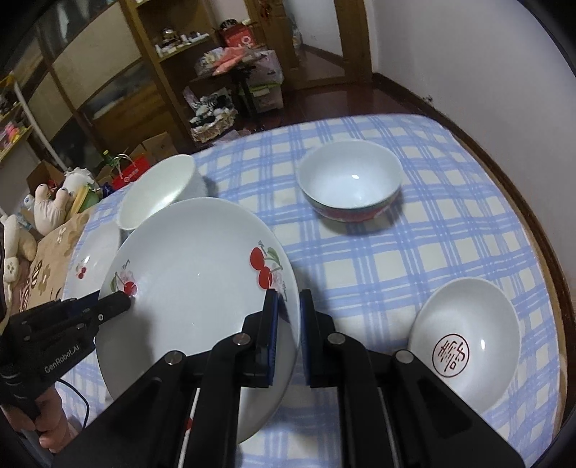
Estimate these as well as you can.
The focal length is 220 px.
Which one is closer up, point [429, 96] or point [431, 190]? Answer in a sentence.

Of point [429, 96] and point [431, 190], nearest the camera position is point [431, 190].

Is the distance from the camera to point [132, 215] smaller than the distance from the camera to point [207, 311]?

no

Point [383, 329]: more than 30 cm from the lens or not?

no

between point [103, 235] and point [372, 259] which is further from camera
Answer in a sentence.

From the camera's viewpoint, the farther of point [103, 235] and point [372, 259] is point [103, 235].

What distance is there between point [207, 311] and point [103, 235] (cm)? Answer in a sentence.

Taking depth into account, point [207, 311] and point [103, 235] are 38.8 cm apart.

